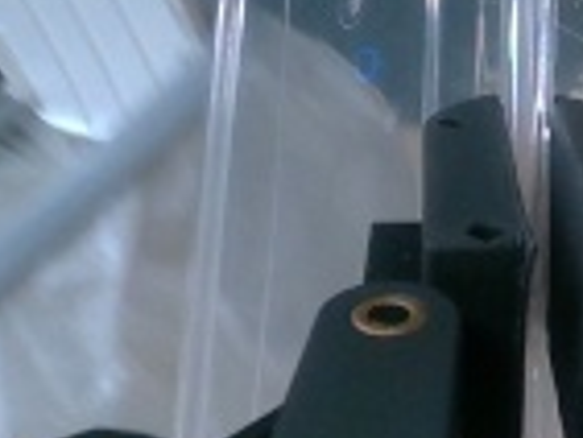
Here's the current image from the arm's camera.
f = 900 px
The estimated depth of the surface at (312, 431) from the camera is 6.2 cm.
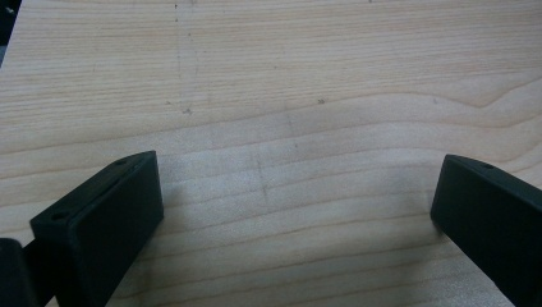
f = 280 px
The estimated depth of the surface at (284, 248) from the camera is 9.4 cm.
